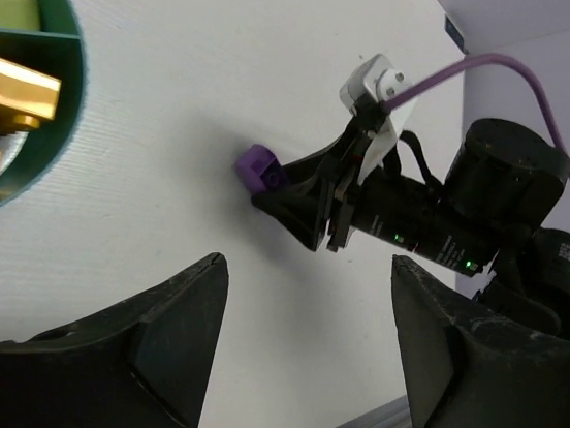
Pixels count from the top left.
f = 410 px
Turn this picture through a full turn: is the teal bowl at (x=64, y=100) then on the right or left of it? left
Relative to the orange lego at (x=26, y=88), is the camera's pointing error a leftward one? no
